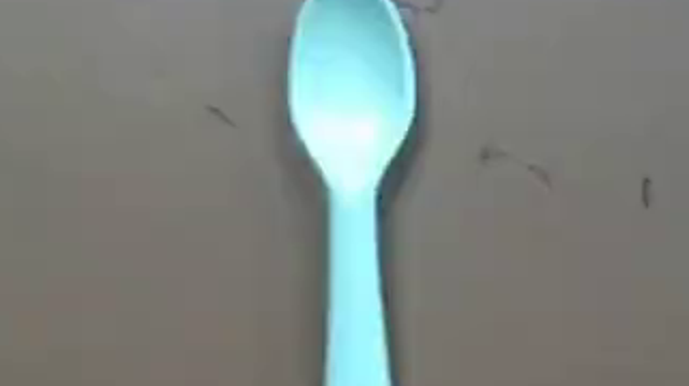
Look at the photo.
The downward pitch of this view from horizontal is 77 deg.
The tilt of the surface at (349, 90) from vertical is 87 deg.
